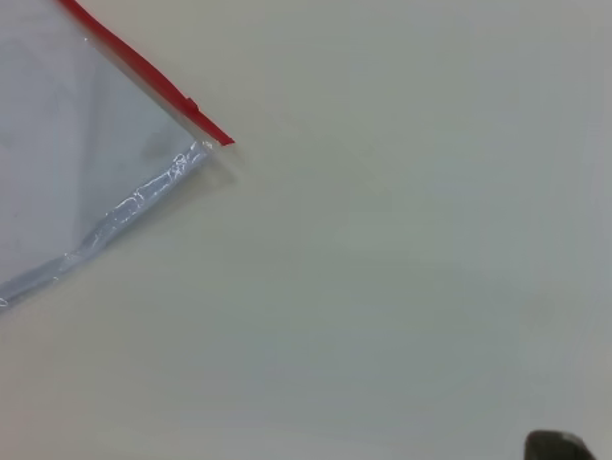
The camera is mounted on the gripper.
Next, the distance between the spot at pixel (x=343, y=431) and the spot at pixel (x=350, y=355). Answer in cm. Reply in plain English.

Taking depth into account, the spot at pixel (x=343, y=431) and the spot at pixel (x=350, y=355) are 5.1 centimeters apart.

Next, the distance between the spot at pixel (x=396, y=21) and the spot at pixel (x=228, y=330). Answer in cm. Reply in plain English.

Taking depth into account, the spot at pixel (x=396, y=21) and the spot at pixel (x=228, y=330) are 32.1 centimeters apart.

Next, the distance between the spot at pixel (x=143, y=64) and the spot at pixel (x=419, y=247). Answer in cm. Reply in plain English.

Taking depth into account, the spot at pixel (x=143, y=64) and the spot at pixel (x=419, y=247) are 26.1 centimeters apart.

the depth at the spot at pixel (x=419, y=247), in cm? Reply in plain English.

Along the camera's viewing axis, the spot at pixel (x=419, y=247) is 56.3 centimeters out.

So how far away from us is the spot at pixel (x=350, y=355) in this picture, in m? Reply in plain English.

The estimated depth of the spot at pixel (x=350, y=355) from the camera is 0.515 meters.

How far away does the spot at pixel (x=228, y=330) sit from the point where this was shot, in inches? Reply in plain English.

The estimated depth of the spot at pixel (x=228, y=330) from the camera is 20.5 inches.

